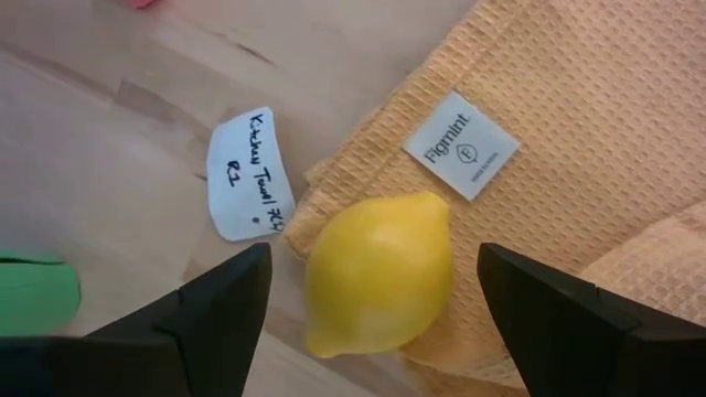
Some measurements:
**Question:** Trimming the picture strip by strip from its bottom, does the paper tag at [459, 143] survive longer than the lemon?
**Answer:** yes

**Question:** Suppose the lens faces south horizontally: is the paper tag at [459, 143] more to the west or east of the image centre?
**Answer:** west

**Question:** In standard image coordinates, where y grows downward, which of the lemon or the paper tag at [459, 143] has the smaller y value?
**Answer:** the paper tag

